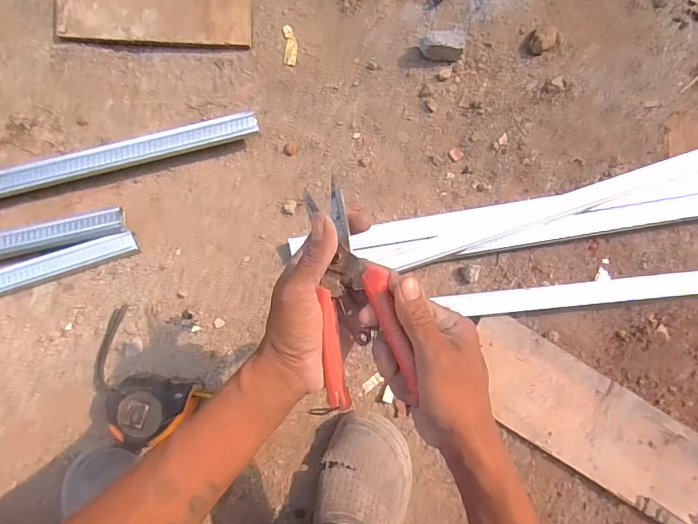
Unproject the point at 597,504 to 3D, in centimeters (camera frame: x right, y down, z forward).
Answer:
(30.7, 30.0, 52.1)

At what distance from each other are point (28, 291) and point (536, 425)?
2.114 feet

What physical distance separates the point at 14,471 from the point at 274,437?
30.2cm

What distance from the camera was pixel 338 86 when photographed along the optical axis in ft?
2.016

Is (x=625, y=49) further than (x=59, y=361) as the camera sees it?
Yes

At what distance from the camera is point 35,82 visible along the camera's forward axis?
60.0cm

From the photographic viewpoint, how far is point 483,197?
59.4cm

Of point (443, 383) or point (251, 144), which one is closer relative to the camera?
point (443, 383)

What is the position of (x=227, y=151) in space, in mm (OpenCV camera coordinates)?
(-160, -146, 599)

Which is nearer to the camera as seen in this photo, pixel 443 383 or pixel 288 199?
pixel 443 383

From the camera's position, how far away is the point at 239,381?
1.000 ft

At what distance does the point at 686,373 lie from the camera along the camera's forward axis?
1.780ft

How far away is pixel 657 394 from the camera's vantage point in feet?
1.762

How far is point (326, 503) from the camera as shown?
1.519 feet

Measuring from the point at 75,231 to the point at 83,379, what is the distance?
179 millimetres

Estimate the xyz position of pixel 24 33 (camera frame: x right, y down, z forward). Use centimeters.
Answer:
(-42.5, -29.9, 60.8)

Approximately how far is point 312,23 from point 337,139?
0.169 m

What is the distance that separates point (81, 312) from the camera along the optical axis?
0.548 m

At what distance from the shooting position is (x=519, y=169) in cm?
60.2

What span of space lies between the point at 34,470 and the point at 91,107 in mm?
458

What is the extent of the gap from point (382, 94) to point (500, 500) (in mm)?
516

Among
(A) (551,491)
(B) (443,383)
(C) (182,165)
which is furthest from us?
(C) (182,165)

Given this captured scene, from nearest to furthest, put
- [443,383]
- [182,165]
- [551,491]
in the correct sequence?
[443,383], [551,491], [182,165]
